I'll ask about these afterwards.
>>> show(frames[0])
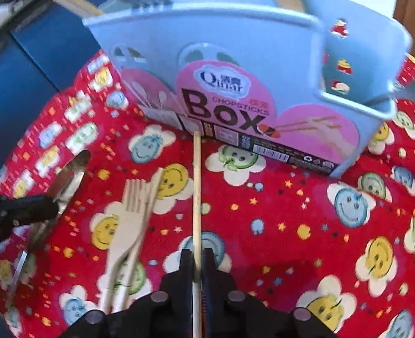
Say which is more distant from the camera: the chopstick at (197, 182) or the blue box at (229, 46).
the chopstick
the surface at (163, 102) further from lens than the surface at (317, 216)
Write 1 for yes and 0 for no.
1
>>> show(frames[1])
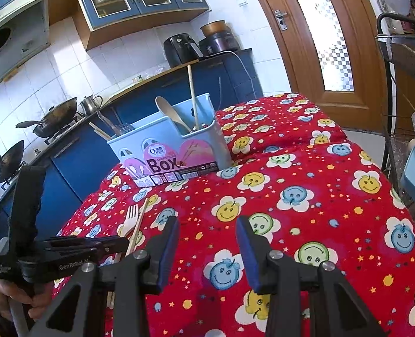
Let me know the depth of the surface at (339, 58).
86.8 cm
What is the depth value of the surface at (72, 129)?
62.6 cm
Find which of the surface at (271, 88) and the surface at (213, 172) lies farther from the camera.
the surface at (271, 88)
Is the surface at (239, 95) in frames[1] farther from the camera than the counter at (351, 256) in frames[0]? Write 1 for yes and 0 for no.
1
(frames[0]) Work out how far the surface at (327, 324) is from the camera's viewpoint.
8.9 cm
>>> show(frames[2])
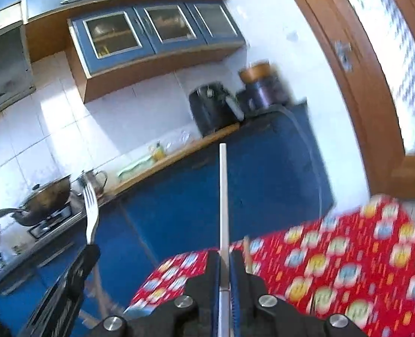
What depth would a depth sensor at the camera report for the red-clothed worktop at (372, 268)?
23.2 cm
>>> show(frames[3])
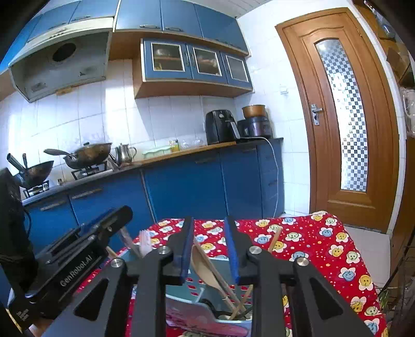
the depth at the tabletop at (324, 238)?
27.0 cm
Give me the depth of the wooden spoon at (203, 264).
15.3 cm
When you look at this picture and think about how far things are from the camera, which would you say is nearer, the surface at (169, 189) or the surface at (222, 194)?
the surface at (169, 189)
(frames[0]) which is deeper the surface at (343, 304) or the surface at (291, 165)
the surface at (291, 165)
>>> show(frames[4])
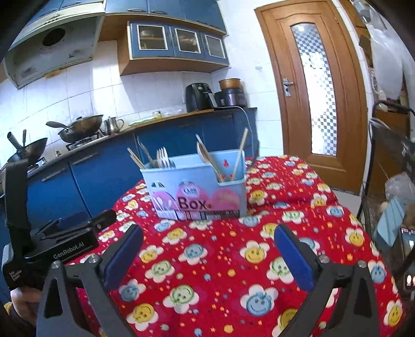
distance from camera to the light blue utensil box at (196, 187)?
26.3 cm
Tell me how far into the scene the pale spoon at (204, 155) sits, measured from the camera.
28.6 cm
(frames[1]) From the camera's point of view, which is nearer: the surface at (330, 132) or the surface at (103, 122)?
the surface at (330, 132)
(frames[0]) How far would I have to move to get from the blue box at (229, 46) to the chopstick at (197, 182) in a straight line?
9.2 cm
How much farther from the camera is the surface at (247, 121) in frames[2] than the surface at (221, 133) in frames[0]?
96.1 cm
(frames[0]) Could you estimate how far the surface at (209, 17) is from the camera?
7.9 cm
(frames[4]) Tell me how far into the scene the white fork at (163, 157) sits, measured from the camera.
32.6 cm
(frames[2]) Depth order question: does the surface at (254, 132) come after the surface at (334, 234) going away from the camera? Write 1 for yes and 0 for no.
1
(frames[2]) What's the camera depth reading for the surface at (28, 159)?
95.1 cm
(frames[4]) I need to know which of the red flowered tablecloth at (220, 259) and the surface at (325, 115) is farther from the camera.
the surface at (325, 115)
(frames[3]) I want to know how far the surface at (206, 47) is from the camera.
103.4 cm
